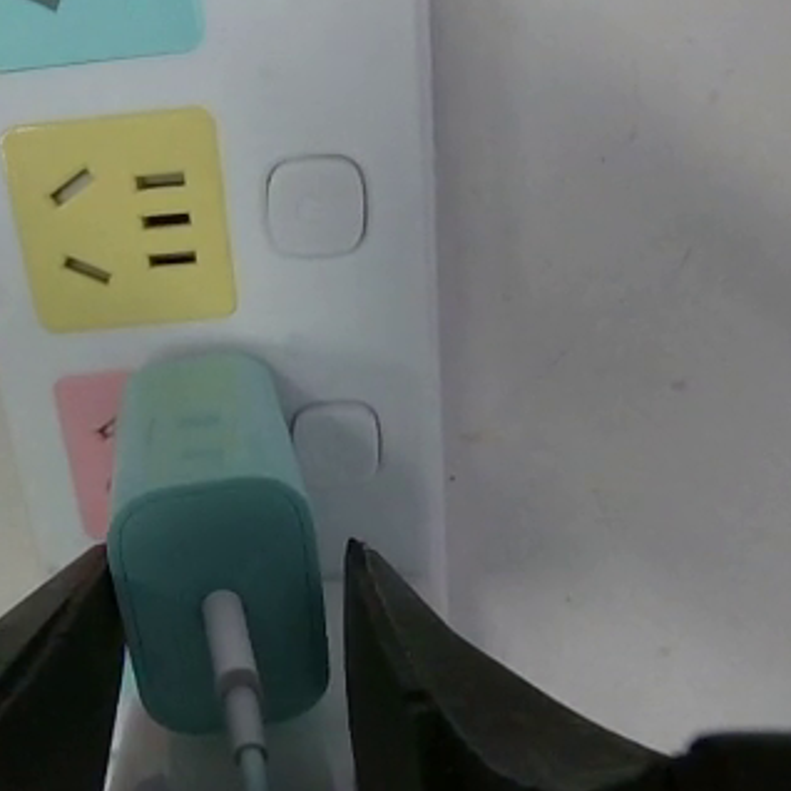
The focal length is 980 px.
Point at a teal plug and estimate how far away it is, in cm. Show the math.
Location: (210, 496)
Edges: (110, 560), (311, 525)
Span in pixels = sqrt((311 - 110)^2 + (560 - 525)^2) = 204 px
Real span: about 2.7 cm
Distance from the camera = focal length * real span / span in pixels = 980 * 2.7 / 204 = 13.0 cm
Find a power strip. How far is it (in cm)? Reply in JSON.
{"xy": [172, 48], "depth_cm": 14.1}
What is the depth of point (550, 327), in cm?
18.9
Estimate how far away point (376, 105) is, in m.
0.143
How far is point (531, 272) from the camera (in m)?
0.184
